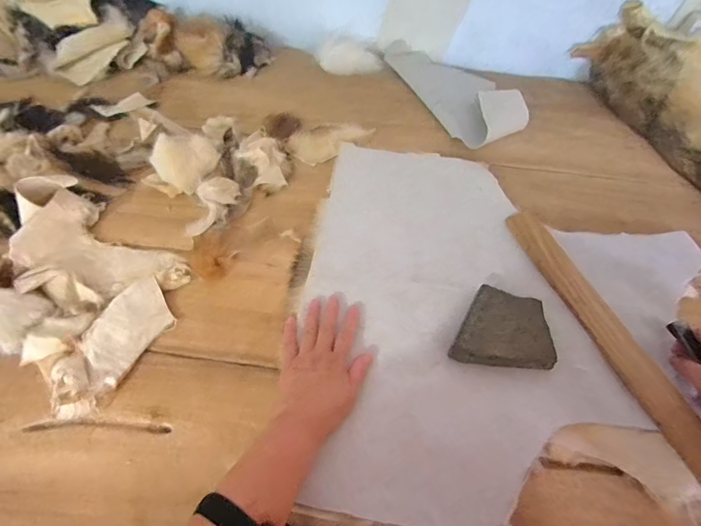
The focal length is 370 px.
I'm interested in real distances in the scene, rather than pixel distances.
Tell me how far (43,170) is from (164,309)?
313 millimetres

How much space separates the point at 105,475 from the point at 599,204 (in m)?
0.809

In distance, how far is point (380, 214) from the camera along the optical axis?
59.5 cm

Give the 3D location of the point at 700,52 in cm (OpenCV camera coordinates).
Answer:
(66.8, -40.1, 70.0)

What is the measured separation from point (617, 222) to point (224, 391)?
0.667 m

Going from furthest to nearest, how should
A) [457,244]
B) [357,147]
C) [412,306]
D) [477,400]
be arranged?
1. [357,147]
2. [457,244]
3. [412,306]
4. [477,400]

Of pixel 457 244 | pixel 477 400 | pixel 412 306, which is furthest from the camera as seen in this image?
pixel 457 244

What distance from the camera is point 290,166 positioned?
651mm

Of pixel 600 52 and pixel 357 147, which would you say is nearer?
pixel 357 147

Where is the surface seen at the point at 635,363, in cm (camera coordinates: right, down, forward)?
(36.3, 12.8, 46.7)

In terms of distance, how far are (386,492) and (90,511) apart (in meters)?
0.313

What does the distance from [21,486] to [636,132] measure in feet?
3.570

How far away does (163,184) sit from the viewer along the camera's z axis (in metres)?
0.597

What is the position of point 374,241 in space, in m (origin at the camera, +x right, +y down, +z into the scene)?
(0.036, -0.033, 0.566)

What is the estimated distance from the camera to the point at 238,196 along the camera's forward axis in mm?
601

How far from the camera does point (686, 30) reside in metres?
0.720

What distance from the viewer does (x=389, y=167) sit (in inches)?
25.65

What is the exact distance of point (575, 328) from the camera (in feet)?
1.624

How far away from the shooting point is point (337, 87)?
759 millimetres

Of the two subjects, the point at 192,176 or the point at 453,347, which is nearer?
the point at 453,347

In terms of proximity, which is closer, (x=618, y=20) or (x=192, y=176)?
(x=192, y=176)

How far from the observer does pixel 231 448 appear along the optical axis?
0.425 metres

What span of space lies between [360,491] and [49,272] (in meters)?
0.494
